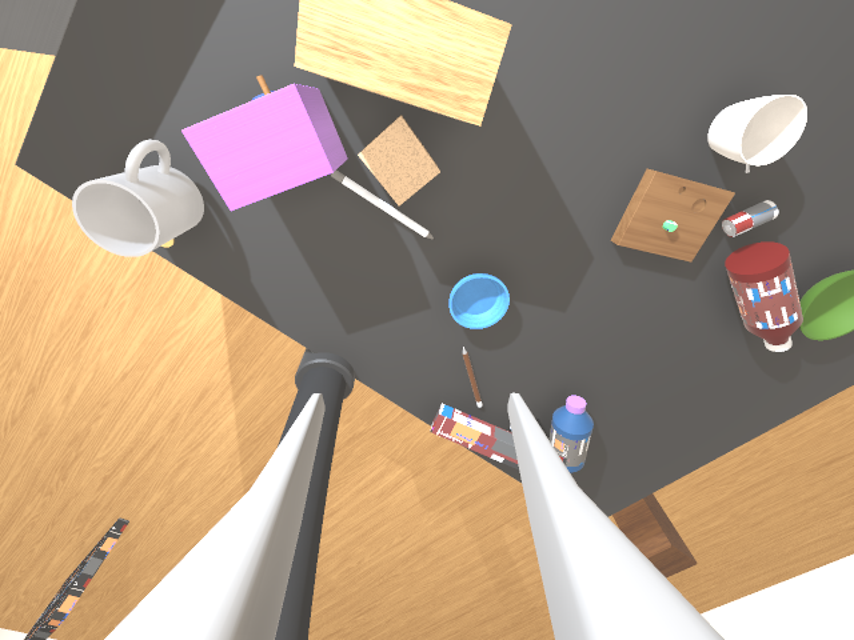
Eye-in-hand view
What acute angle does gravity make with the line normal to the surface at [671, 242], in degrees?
Around 0 deg
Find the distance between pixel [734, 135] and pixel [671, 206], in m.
Around 0.087 m
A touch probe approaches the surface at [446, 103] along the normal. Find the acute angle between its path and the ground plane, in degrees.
Around 90 deg
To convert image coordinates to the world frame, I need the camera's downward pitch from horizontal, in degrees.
Around 59 deg
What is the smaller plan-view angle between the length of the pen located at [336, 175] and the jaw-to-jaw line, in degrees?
Around 33 deg
